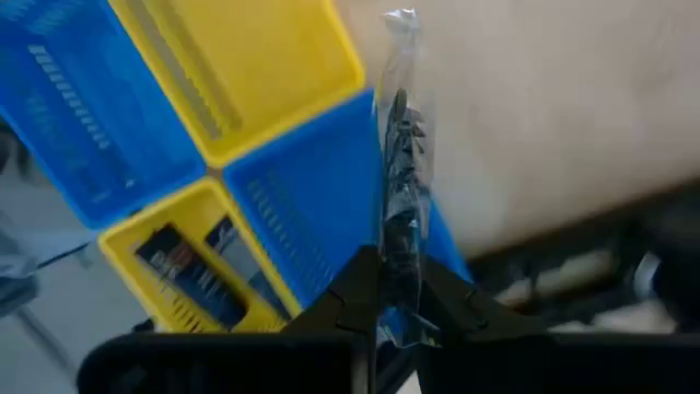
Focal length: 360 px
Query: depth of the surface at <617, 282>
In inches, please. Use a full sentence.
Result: The depth at the surface at <617, 282> is 10.0 inches.
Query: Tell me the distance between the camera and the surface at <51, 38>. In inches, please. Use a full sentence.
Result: Looking through the camera, the surface at <51, 38> is about 10.1 inches away.
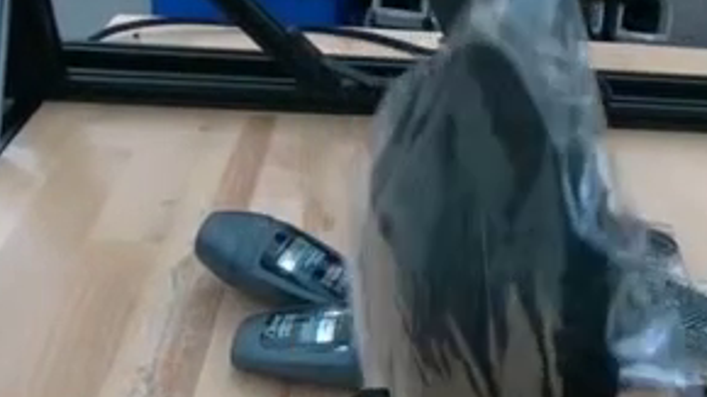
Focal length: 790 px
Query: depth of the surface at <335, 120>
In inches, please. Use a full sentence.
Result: The depth at the surface at <335, 120> is 25.6 inches.
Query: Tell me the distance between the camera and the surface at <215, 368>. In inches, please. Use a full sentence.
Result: Looking through the camera, the surface at <215, 368> is about 16.3 inches away.
